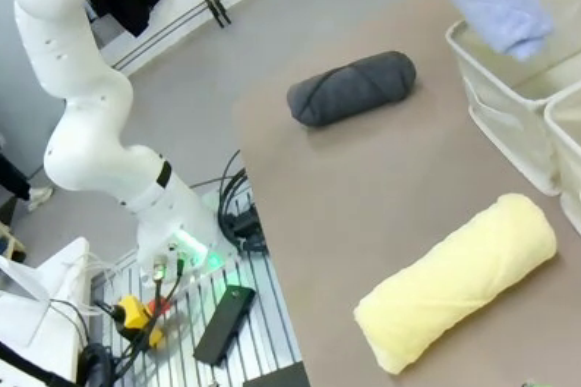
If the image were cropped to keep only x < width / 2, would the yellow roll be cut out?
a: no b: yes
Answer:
b
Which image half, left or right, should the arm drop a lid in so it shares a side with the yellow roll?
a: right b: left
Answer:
a
